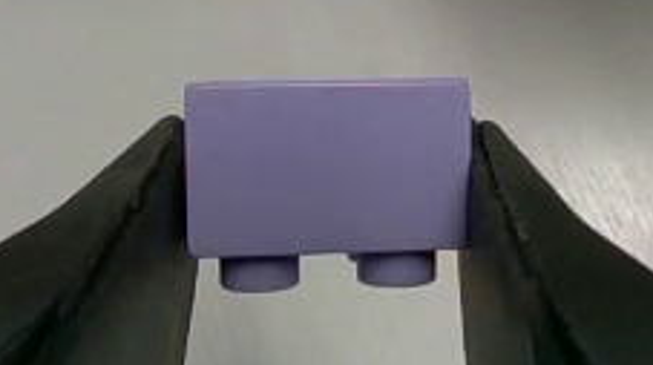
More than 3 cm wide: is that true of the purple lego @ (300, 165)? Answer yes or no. No.
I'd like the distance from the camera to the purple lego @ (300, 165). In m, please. 0.126
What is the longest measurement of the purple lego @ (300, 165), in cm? 3.1
